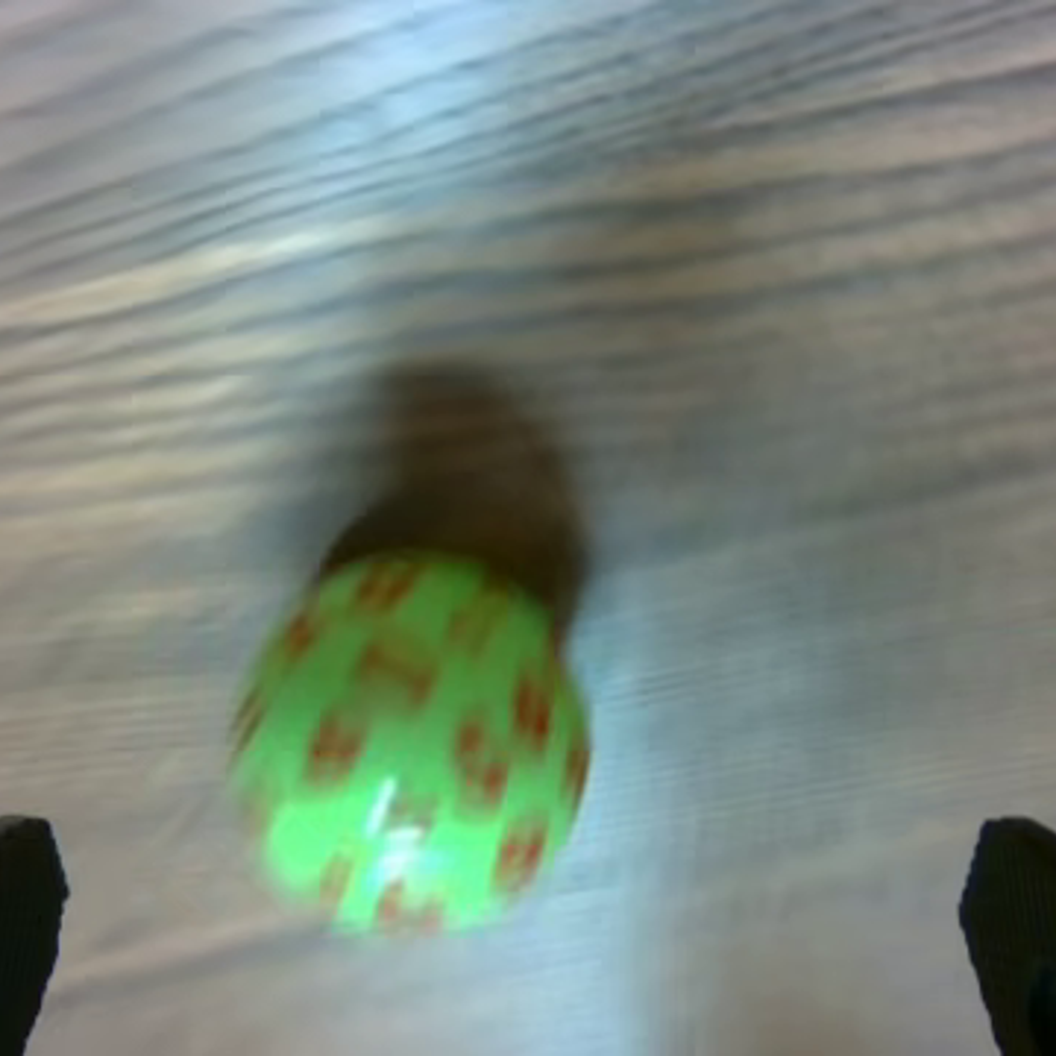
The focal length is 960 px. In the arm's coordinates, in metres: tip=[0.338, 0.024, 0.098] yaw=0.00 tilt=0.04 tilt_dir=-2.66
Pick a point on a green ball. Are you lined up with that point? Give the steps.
Green ball: pixel (412, 749)
Spot straight below the gripper: (519, 469)
Error right in the image ≈ -0.016 m
Error up in the image ≈ -0.023 m
Image right, in the arm's axes = (cos(yaw), sin(yaw)) = (cos(0.00), sin(0.00)) = (1.000, 0.000)
Image up, in the arm's axes = (-sin(yaw), cos(yaw)) = (0.000, 1.000)
Move = error right × image right + error up × image up = -0.016 × (1.000, 0.000) + (-0.023) × (0.000, 1.000) = (-0.016, -0.023) m
Target = tip + move = (0.338, 0.024) + (-0.016, -0.023) = (0.322, 0.001) m
Length of the move = √((-0.016)² + (-0.023)²) = 0.028 m
Lined up (within 0.02 m)? 0.028 ≥ 0.02, so no
